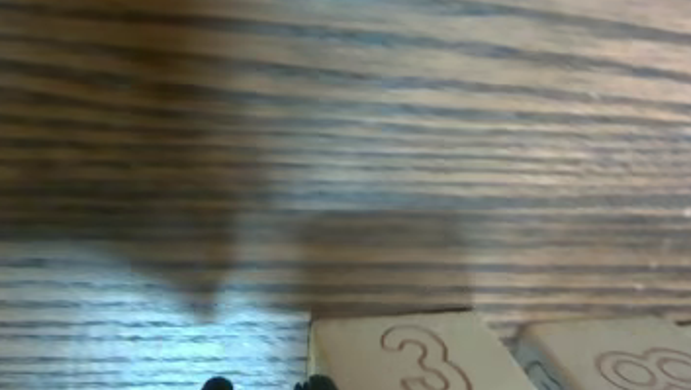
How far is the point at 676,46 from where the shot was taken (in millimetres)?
107

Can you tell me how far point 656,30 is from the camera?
105 millimetres

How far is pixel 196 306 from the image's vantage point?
10.5 cm

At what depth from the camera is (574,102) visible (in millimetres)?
107

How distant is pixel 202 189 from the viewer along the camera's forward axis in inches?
3.83

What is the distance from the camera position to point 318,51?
0.306 ft

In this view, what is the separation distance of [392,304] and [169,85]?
5.5 cm

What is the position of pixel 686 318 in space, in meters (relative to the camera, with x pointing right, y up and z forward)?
(0.065, -0.024, 0.132)

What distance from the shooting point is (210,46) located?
0.089m

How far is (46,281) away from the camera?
97 millimetres

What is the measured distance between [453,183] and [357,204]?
16mm

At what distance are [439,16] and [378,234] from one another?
1.41 inches

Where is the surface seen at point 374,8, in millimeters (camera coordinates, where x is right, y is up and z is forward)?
(4, 27, 93)

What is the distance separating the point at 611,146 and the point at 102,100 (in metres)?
0.082

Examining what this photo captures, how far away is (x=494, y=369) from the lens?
0.104 metres

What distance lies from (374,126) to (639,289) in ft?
0.205

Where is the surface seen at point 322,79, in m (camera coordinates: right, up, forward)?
(-0.004, 0.017, 0.095)

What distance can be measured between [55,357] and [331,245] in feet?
0.166

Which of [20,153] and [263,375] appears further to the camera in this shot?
[263,375]

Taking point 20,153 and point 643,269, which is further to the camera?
point 643,269
